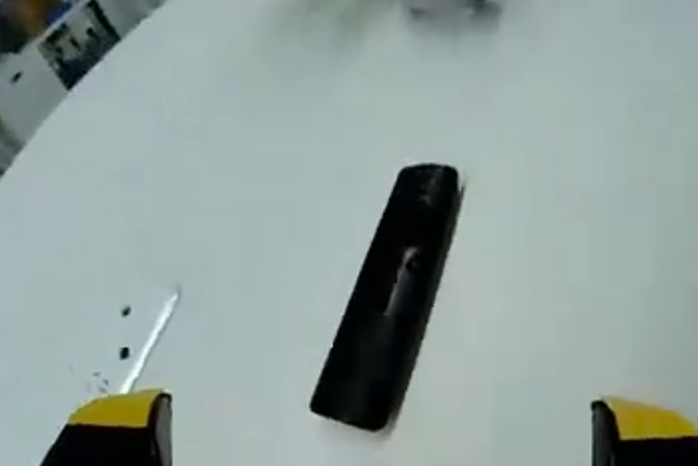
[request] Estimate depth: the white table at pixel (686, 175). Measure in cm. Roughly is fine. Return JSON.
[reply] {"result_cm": 21}
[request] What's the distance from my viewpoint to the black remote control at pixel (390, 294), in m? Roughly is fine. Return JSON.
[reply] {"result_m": 0.21}
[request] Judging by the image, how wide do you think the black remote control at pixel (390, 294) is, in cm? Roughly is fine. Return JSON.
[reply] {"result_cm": 4}
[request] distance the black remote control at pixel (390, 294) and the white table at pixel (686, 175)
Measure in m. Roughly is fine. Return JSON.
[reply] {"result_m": 0.19}
